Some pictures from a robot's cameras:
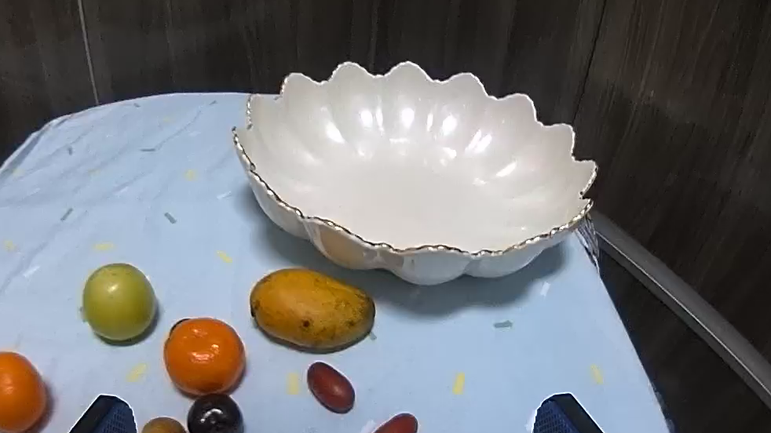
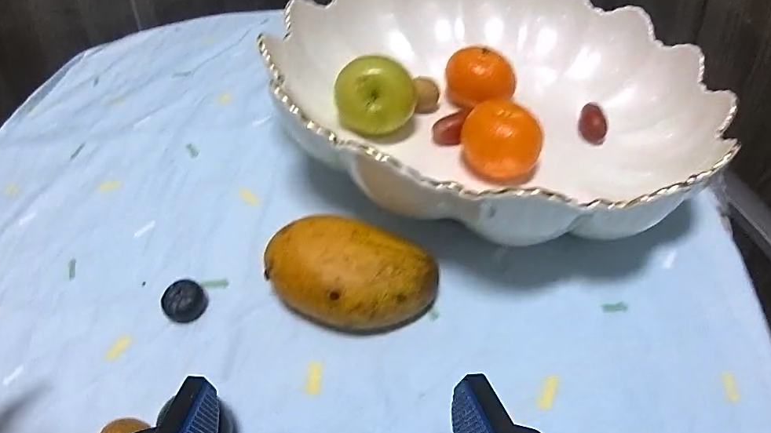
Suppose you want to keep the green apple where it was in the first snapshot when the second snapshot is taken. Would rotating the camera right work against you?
no
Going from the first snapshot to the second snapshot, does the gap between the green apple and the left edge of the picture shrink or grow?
grow
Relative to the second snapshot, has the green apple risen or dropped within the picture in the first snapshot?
dropped
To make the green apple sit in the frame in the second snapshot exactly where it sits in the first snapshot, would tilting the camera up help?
yes
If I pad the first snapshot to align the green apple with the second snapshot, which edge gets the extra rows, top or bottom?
bottom
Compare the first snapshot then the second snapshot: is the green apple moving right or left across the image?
right
